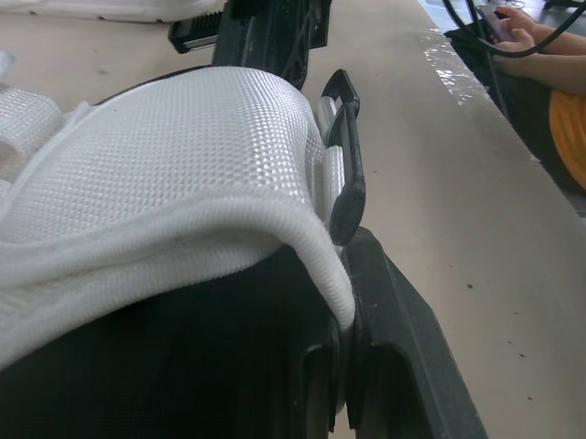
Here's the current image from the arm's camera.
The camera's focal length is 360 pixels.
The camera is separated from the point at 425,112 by 21.9 centimeters.
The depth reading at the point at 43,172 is 7.0 centimeters.
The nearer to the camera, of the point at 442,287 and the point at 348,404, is the point at 348,404.
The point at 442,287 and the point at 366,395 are 7.9 centimeters apart.
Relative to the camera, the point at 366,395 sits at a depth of 6.1 centimeters.
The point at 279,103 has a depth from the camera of 7.6 centimeters.
